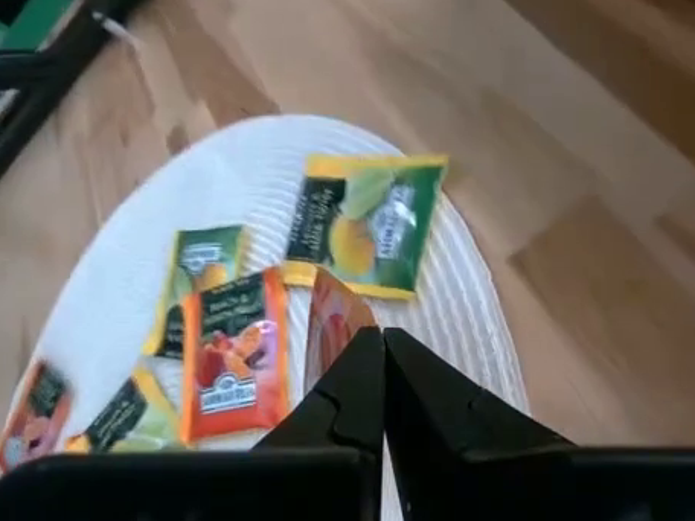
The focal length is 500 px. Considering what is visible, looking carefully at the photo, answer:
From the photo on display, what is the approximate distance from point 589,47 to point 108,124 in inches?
15.49

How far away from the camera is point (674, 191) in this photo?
159 millimetres

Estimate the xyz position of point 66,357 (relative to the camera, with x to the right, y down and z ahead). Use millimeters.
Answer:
(-196, 67, 339)

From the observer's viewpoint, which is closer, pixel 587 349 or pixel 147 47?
pixel 587 349

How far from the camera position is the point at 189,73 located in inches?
14.85

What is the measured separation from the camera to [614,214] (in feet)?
0.550

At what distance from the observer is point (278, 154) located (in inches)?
11.02

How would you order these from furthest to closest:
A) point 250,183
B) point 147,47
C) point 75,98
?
point 75,98, point 147,47, point 250,183

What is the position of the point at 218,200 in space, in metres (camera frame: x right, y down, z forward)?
(-0.078, -0.036, 0.298)

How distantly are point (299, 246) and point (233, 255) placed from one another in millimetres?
47

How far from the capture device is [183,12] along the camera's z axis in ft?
1.390

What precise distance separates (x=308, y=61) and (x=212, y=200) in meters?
0.102

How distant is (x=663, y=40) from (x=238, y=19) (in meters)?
0.290

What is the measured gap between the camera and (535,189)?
7.35 inches

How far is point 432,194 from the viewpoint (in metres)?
0.209

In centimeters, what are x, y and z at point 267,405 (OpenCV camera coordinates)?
(-3.6, 6.5, 21.9)

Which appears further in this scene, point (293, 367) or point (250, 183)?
point (250, 183)

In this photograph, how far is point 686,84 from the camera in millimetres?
164

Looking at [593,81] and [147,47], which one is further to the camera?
[147,47]

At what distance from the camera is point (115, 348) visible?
306 millimetres

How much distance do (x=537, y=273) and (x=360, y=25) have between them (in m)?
0.184

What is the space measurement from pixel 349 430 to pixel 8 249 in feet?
1.731

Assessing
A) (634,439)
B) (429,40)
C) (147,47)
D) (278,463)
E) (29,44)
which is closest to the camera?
(278,463)
